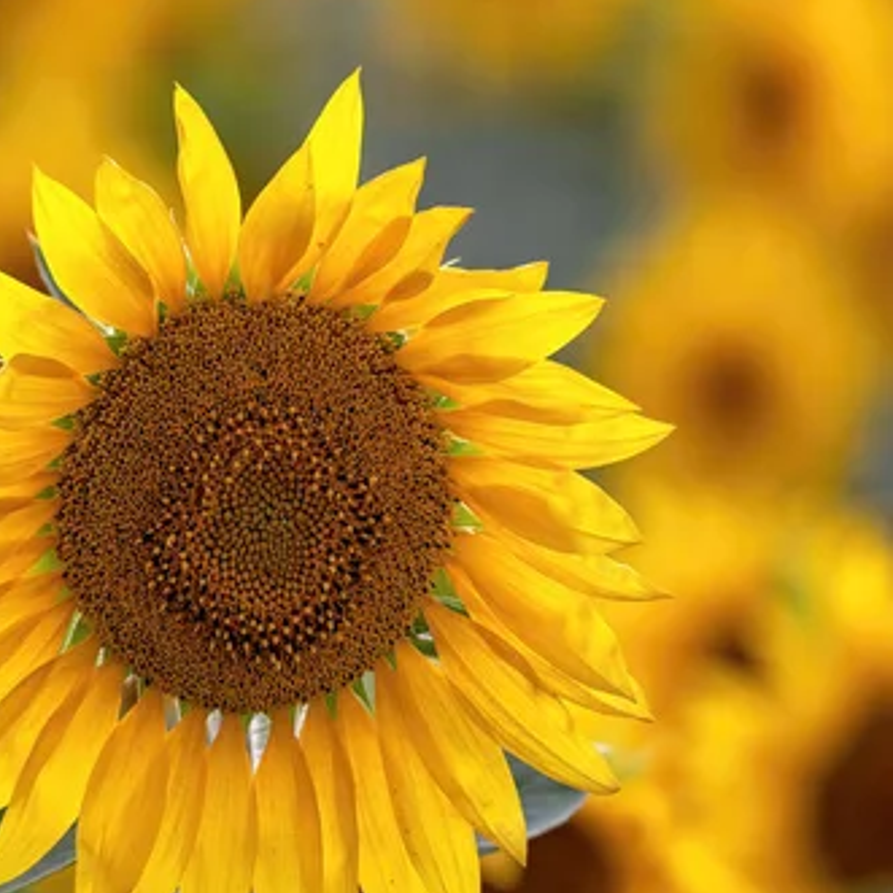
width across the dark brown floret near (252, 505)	98 millimetres
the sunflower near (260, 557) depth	886 millimetres
